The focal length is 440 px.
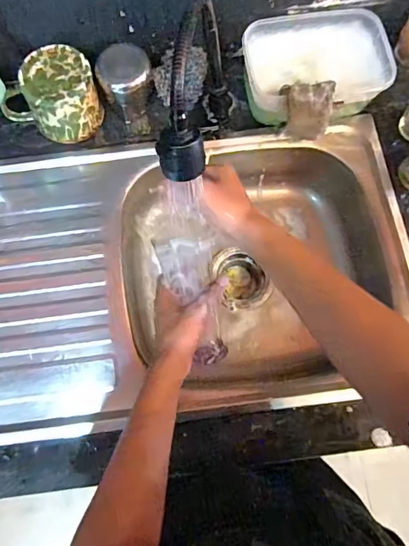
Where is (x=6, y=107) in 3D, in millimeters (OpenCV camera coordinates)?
(-294, -245, 613)

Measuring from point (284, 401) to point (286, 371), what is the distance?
13.0 cm

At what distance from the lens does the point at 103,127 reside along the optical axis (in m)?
0.669

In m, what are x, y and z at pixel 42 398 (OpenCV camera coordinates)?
(-0.213, 0.164, 0.576)

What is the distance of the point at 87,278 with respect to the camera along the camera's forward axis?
2.014 ft

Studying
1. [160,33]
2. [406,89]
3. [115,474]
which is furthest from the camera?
[406,89]

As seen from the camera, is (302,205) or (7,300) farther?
(302,205)

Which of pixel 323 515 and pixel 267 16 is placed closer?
pixel 323 515

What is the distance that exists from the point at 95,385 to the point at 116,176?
0.394 m

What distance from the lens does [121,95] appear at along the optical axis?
606 mm

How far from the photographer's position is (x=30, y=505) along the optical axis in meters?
1.440

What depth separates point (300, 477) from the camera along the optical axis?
535 millimetres

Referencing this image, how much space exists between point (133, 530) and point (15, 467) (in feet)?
0.723

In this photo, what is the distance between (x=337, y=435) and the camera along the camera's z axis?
56.6cm

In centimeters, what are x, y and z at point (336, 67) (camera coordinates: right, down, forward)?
(19.1, -30.0, 63.9)

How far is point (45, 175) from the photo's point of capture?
29.71 inches

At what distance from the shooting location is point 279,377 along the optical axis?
720mm

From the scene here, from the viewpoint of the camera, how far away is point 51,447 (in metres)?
0.560

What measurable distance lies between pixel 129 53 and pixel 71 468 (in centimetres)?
55.0

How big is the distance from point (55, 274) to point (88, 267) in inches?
1.93

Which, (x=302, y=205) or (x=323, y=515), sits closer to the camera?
(x=323, y=515)

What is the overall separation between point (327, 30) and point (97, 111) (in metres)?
0.363

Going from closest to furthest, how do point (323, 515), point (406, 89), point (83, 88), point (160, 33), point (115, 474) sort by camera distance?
point (115, 474)
point (323, 515)
point (83, 88)
point (160, 33)
point (406, 89)
